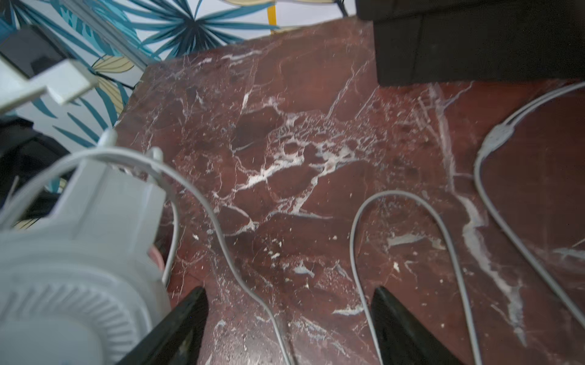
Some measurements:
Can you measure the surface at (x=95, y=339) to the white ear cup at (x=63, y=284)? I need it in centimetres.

They're about 2.6cm apart.

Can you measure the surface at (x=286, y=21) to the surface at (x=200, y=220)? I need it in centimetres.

They're about 41.4cm apart.

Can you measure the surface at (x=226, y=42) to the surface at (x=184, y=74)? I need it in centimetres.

They're about 13.4cm apart.

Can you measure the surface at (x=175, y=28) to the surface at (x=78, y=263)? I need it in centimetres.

They're about 63.8cm apart.

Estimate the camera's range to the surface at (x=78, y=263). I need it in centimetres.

8.4cm from the camera.

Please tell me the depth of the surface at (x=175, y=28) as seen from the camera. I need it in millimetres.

Close to 538mm.

